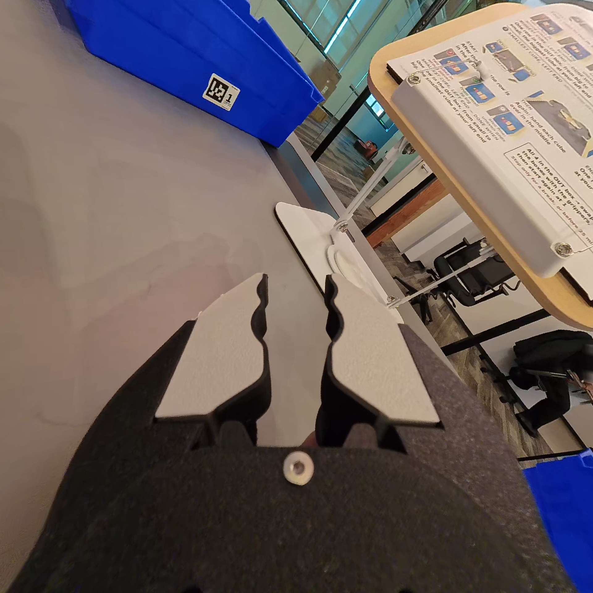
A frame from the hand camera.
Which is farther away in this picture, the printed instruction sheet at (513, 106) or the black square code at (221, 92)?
the black square code
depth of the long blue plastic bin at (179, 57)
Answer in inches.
10.2 inches
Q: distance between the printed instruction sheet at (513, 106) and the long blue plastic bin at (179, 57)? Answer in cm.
34.0 centimeters
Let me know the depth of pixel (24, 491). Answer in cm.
8.4 centimeters
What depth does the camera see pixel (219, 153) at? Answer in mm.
294 millimeters
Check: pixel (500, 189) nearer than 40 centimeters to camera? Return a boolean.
true
